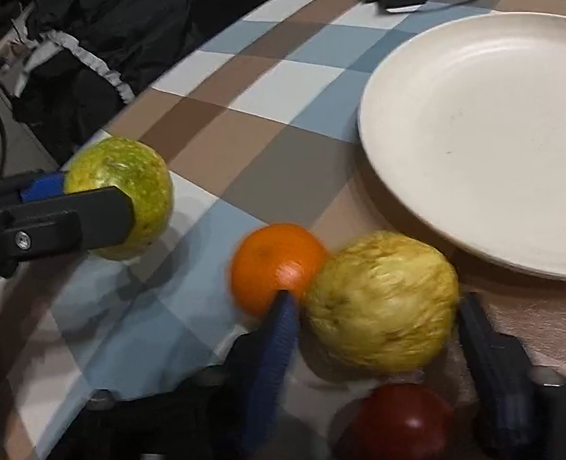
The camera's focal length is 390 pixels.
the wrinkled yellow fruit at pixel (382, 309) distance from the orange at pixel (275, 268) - 46 mm
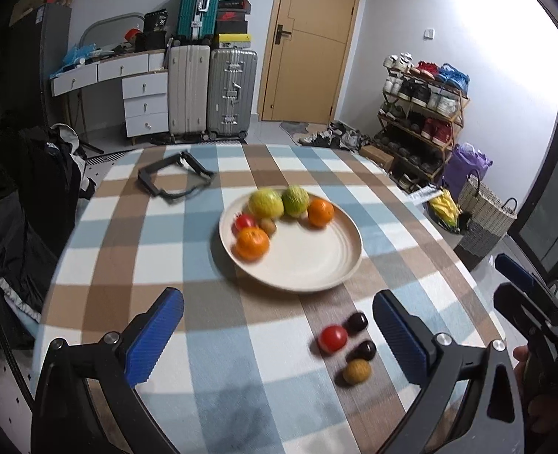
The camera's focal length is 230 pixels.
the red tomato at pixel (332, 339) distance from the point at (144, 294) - 212 mm
